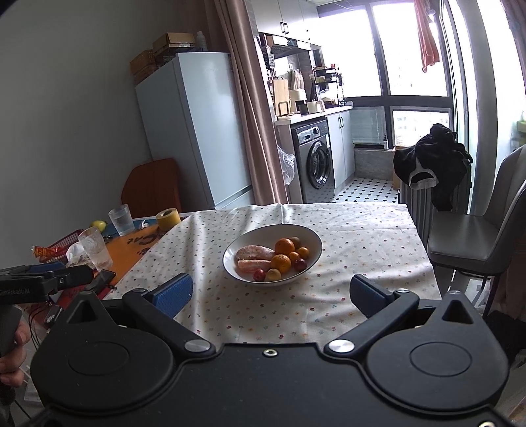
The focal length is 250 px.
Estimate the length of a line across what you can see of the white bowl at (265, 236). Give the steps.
Actual size ≈ 20.3 cm
Opposite edges: (223, 265), (322, 245)
Size in pixels = sqrt((322 - 223)^2 + (265 - 245)^2) = 101 px
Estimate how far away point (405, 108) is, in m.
2.295
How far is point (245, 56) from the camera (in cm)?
125.1
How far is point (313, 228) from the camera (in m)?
0.624
